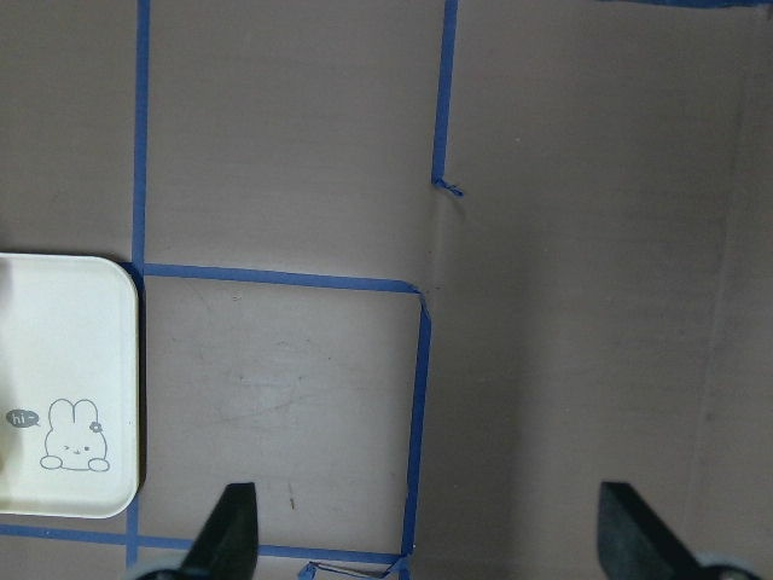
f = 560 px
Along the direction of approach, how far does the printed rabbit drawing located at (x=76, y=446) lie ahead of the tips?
Around 30.7 cm forward.
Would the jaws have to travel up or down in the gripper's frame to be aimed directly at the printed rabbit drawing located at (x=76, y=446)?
Move the gripper down.
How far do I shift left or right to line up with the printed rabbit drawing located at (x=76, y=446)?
Should be 28.3 cm left.
